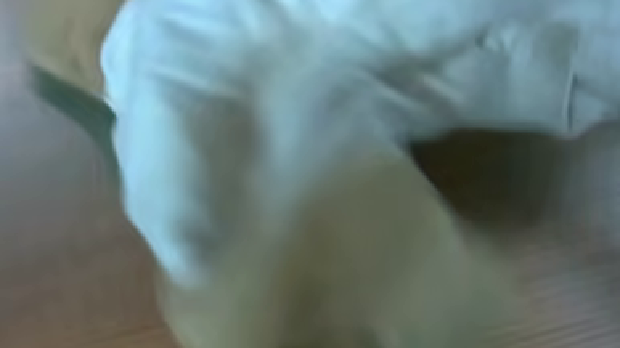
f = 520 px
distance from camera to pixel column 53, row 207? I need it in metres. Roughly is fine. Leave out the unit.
0.25
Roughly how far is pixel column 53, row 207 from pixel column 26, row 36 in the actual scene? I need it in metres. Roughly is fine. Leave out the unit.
0.08
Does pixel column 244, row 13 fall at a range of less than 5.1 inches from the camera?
No
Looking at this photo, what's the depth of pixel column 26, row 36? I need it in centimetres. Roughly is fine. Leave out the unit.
22
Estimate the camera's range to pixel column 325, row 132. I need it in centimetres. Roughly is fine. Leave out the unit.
25
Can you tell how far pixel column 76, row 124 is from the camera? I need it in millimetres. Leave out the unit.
237
